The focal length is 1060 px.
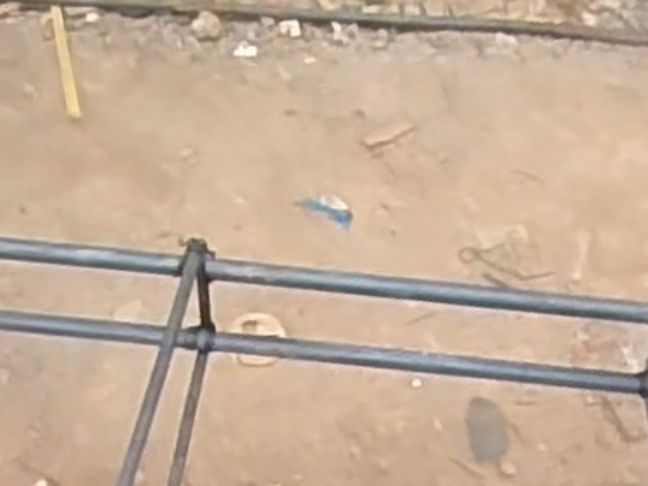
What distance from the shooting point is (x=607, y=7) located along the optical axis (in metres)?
0.887

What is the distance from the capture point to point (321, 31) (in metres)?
0.897

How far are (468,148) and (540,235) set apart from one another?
101 millimetres

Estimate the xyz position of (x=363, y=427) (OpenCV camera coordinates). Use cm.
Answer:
(2.4, 11.1, 64.4)

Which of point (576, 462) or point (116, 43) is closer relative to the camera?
point (576, 462)

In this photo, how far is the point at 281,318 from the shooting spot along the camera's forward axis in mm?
683

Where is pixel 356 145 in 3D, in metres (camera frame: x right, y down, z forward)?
(0.025, -0.074, 0.800)

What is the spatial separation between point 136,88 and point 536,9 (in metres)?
0.345

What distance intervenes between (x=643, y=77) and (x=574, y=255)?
0.195 metres

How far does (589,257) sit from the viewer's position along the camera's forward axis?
0.707m

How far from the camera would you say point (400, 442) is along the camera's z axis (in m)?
0.634

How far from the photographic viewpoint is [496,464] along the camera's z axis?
61.9 cm

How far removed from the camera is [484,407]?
64.6 centimetres

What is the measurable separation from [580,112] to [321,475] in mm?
353

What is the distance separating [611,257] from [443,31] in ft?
0.930

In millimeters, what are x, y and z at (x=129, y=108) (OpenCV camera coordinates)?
(-146, -101, 800)

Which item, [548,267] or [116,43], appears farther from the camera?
[116,43]

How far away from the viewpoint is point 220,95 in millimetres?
828

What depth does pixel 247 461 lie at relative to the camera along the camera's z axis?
0.626 metres

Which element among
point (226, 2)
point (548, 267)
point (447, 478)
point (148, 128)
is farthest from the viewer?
point (226, 2)

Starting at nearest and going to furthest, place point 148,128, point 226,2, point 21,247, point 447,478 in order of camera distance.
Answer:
point 21,247
point 447,478
point 148,128
point 226,2

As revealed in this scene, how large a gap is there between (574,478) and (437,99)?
0.334 m
